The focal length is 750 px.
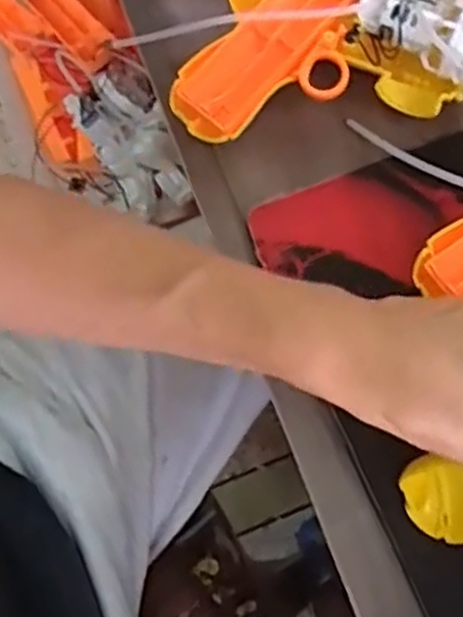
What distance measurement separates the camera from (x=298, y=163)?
37.2 cm

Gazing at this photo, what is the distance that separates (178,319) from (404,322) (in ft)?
0.26

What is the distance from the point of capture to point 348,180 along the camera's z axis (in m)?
0.36

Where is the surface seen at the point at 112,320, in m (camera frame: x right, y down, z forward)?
(-0.044, 0.003, 0.286)

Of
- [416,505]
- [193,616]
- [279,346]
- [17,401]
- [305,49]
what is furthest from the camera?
[193,616]

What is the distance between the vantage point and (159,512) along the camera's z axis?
49.7 cm

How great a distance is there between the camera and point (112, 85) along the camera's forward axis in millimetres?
577

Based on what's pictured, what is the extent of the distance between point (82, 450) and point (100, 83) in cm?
28.6

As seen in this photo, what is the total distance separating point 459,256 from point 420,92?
0.09 meters

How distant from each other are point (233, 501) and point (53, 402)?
611 millimetres

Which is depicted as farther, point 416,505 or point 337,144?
point 337,144

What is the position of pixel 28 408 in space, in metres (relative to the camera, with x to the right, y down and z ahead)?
(-0.116, 0.055, 0.452)

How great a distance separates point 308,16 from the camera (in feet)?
1.15

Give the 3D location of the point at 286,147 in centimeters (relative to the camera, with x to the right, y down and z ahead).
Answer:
(2.8, -8.1, 37.0)

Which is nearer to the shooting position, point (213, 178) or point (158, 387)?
point (213, 178)

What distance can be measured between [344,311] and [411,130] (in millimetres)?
149

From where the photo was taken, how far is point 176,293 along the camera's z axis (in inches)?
10.49

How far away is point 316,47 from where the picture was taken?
1.142 ft

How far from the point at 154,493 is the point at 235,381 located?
82 millimetres

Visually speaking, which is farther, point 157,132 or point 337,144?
point 157,132

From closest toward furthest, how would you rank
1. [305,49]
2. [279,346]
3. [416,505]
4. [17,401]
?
1. [279,346]
2. [416,505]
3. [305,49]
4. [17,401]

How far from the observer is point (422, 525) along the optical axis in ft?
1.05

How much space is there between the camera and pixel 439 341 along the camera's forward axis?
248mm
